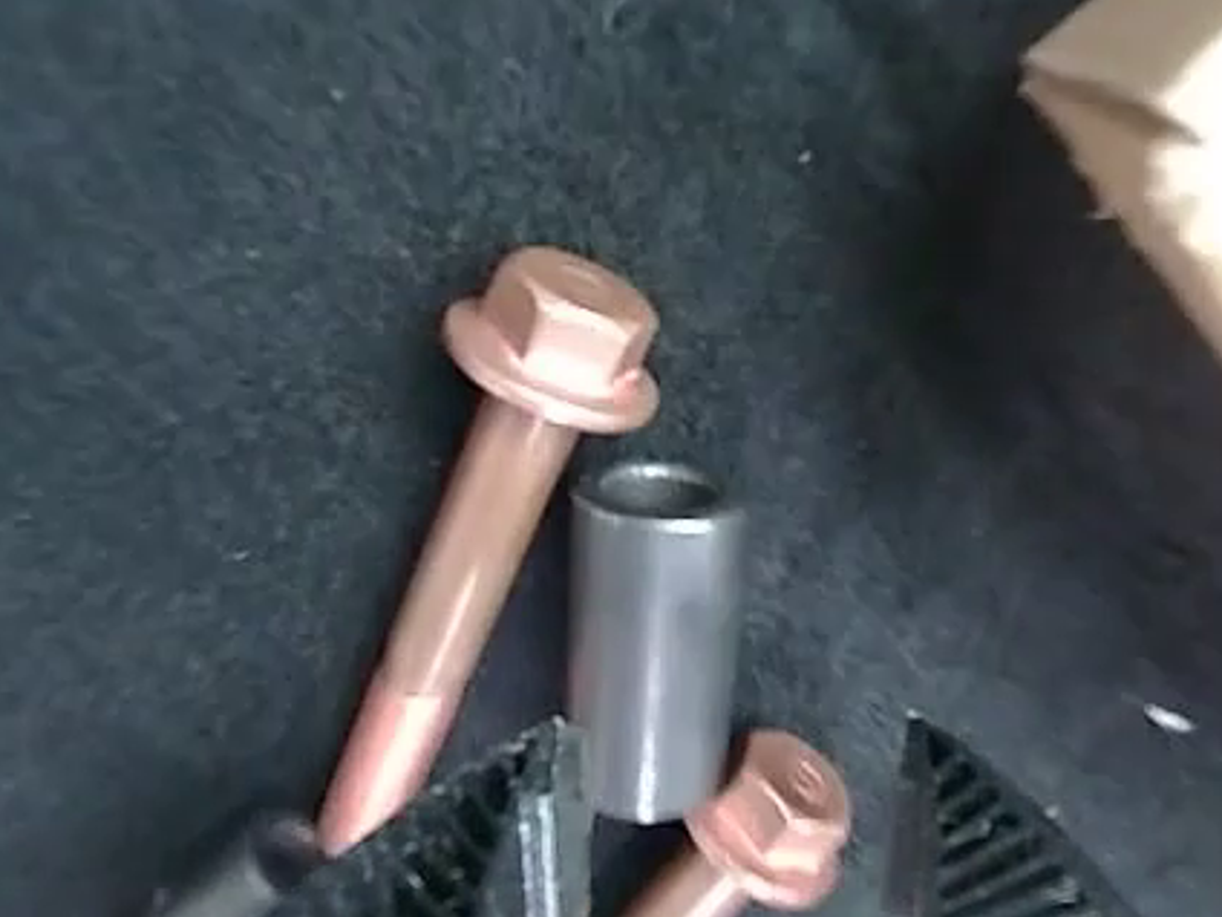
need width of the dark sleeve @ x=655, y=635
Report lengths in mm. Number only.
19
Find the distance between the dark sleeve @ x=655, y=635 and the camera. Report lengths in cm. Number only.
13.9
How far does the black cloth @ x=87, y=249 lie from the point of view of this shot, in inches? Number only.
5.4
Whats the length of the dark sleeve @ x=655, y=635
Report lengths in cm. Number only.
4.0
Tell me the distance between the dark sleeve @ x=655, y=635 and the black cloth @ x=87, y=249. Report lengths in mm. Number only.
72
